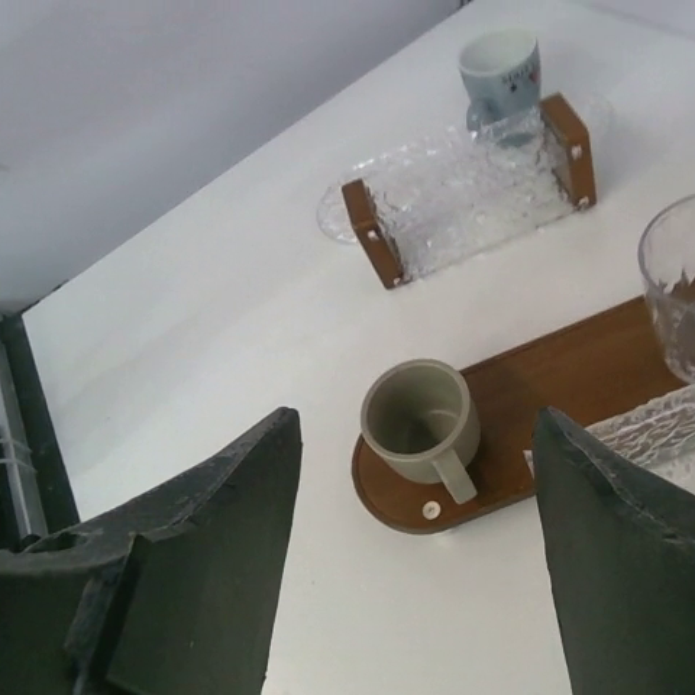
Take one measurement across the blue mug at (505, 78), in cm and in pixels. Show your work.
Actual size ≈ 6.3 cm
Opposite edges: (464, 83), (539, 74)
Size in pixels = √((539 - 464)² + (83 - 74)²) = 76 px
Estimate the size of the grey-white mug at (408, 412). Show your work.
Actual size ≈ 7.2 cm
Opposite edges: (367, 393), (477, 445)
Size in pixels = √((477 - 367)² + (445 - 393)²) = 122 px
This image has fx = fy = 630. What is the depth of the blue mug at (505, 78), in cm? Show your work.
Distance = focal length · actual size / size in pixels = 630 · 6.3 / 76 = 52.2 cm
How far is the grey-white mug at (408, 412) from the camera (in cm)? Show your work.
Distance = focal length · actual size / size in pixels = 630 · 7.2 / 122 = 37.2 cm
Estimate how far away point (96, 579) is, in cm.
5.5
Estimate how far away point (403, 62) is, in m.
0.742
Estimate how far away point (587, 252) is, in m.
0.490
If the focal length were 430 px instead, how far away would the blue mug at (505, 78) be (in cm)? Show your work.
Distance = focal length · actual size / size in pixels = 430 · 6.3 / 76 = 35.6 cm
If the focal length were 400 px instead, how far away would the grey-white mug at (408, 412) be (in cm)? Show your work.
Distance = focal length · actual size / size in pixels = 400 · 7.2 / 122 = 23.6 cm
